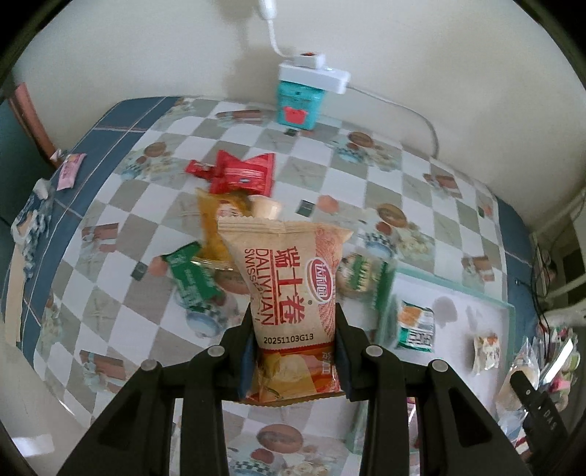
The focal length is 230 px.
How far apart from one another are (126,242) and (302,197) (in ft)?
0.86

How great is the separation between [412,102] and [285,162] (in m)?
0.27

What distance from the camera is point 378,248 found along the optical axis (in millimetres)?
288

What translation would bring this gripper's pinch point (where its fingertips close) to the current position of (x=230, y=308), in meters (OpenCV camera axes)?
(-0.068, 0.029, 0.111)

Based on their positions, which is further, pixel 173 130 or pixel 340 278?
pixel 173 130

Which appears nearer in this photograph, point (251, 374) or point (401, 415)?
point (401, 415)

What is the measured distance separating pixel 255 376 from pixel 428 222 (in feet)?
1.13

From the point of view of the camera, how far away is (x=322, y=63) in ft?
0.87

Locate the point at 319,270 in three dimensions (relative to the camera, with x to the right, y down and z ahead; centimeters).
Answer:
(1.1, 0.7, 9.0)

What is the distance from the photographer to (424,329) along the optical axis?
22.0cm

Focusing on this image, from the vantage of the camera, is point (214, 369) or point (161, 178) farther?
point (161, 178)

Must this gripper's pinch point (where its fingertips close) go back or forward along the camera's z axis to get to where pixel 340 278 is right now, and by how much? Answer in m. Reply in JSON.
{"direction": "forward", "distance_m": 0.114}

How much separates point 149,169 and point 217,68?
26.2 cm

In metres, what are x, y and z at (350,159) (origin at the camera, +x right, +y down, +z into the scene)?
(0.099, -0.156, 0.350)

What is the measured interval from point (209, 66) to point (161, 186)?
296 millimetres

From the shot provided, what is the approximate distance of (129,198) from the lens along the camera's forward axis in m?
0.28

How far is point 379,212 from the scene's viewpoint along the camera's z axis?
31.2 cm

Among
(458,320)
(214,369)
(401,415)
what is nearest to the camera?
(401,415)

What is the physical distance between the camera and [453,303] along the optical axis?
263 millimetres

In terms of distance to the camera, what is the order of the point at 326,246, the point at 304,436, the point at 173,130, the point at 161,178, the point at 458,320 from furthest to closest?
the point at 173,130, the point at 161,178, the point at 458,320, the point at 304,436, the point at 326,246

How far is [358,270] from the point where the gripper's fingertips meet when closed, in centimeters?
14.3

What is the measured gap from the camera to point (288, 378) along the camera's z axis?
0.08m

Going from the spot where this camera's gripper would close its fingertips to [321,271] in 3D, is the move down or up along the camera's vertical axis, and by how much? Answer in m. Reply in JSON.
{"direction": "up", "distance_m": 0.027}

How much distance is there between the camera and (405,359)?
23.0 cm

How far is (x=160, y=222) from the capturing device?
27.4 centimetres

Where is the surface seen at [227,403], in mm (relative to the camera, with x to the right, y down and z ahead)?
(-70, 165, 197)

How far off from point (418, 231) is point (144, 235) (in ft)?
1.31
